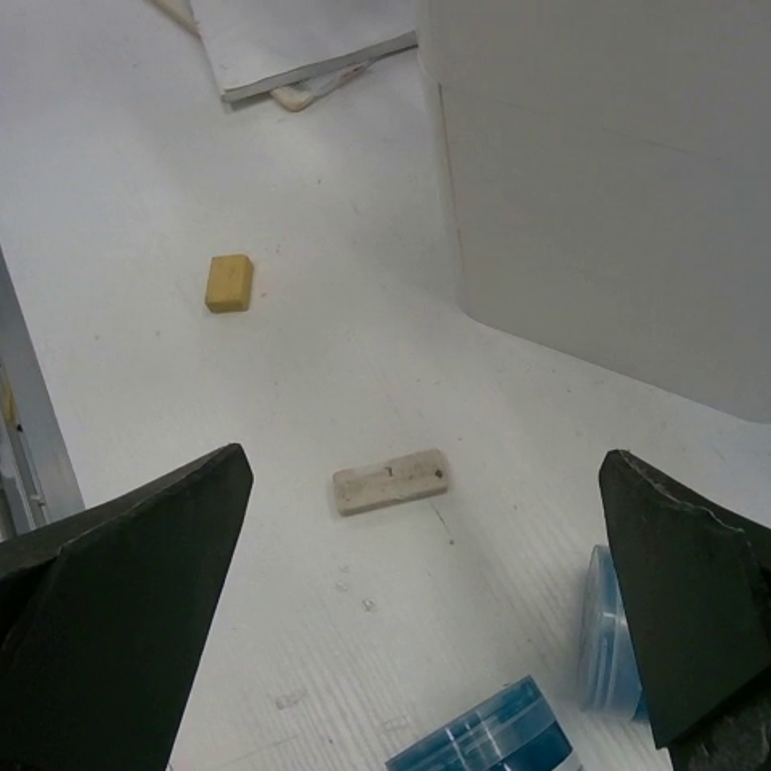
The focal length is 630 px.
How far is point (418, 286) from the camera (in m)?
0.364
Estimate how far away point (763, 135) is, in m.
0.180
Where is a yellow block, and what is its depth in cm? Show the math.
Position in the image: (230, 280)
Endpoints: (207, 281), (250, 285)
Apparent size = √((250 - 207)² + (285 - 281)²) = 43 px
Real size ≈ 2.6 cm
Depth = focal length · real size / apparent size = 630 · 2.6 / 43 = 38.1 cm
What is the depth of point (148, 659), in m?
0.102
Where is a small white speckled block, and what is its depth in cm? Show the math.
Position in the image: (412, 477)
Endpoints: (336, 495), (445, 469)
Apparent size = √((445 - 336)² + (495 - 469)²) = 112 px
Real size ≈ 5.5 cm
Depth = focal length · real size / apparent size = 630 · 5.5 / 112 = 30.9 cm
